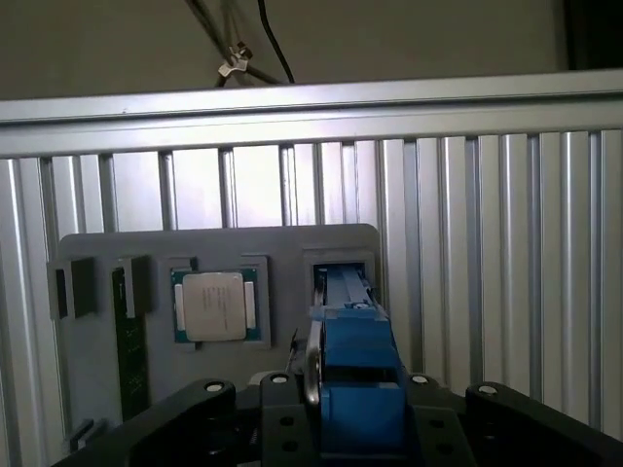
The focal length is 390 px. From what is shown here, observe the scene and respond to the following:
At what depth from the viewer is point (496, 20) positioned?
3.396 ft

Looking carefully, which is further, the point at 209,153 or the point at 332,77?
the point at 332,77

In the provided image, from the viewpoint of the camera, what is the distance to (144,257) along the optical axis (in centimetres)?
23.7

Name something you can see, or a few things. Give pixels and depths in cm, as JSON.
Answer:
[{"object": "green memory stick", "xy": [130, 341], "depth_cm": 23.0}]

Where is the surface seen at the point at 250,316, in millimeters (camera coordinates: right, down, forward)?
(-36, 47, 232)

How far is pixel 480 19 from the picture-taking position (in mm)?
1035

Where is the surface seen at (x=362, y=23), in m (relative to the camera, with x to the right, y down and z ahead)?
(0.140, -0.582, 1.034)

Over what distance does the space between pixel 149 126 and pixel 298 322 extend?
158 mm

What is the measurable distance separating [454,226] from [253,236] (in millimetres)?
129

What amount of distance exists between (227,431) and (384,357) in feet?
0.157

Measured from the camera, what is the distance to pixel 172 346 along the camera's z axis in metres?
0.245

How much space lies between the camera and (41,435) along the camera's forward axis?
0.258 m

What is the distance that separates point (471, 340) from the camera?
25.2cm

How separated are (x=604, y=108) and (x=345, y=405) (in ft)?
0.865

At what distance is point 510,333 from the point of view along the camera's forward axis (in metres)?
0.251

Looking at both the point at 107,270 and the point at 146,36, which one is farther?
the point at 146,36

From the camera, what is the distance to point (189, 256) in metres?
0.240
